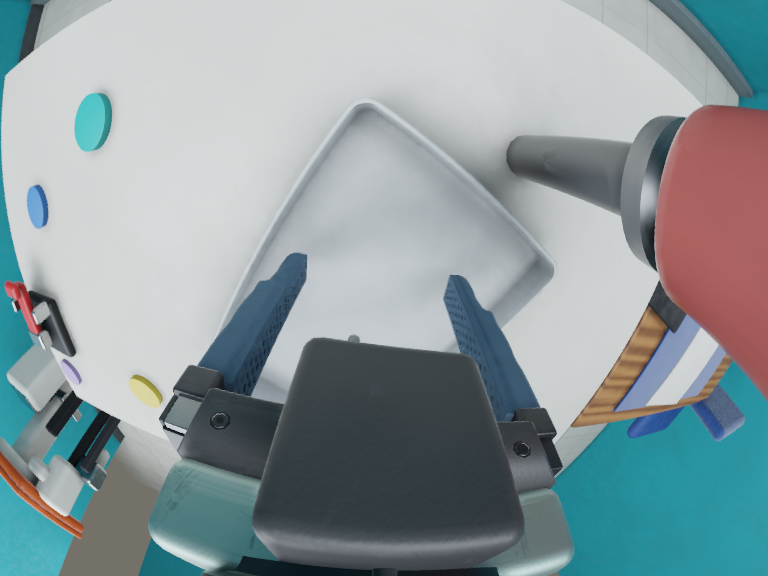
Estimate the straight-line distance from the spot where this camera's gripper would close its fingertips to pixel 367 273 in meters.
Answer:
0.020

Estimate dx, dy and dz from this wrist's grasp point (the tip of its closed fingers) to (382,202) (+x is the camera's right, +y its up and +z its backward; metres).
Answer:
(0.003, 0.043, 0.002)

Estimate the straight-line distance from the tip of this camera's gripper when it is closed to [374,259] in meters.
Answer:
0.018

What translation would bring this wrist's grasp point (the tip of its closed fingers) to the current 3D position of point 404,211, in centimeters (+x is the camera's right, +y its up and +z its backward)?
(1.6, 3.8, 0.0)

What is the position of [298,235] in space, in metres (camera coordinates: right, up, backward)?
(-0.053, 0.032, -0.175)

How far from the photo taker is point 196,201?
0.165m

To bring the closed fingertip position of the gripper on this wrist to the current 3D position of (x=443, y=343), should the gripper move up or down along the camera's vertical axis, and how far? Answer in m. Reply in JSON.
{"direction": "down", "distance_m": 0.047}

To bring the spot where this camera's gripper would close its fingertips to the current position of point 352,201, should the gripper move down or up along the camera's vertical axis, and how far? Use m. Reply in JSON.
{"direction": "up", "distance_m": 0.044}

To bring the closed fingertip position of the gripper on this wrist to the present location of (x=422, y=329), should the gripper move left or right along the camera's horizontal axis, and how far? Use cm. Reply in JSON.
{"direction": "right", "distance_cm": 3.1}

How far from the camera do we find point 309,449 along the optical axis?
3.0cm

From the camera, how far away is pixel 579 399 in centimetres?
26.0

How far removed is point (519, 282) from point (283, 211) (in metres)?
0.152

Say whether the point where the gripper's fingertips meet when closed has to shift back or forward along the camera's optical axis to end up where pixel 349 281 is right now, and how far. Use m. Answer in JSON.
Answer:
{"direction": "forward", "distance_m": 0.022}

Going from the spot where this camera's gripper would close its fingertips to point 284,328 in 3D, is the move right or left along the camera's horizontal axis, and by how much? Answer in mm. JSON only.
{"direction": "left", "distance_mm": 69}

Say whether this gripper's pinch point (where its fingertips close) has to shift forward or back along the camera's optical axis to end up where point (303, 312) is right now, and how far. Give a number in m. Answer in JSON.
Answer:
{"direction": "forward", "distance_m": 0.033}

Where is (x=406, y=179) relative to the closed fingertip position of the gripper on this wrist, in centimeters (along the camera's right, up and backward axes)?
(1.7, 5.5, 0.9)

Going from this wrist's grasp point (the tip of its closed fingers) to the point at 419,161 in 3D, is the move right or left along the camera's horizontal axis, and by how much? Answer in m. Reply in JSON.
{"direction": "right", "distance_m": 0.024}

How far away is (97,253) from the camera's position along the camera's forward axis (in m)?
0.179

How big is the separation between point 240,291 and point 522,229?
169 millimetres

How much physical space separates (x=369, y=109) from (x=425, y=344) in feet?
0.528
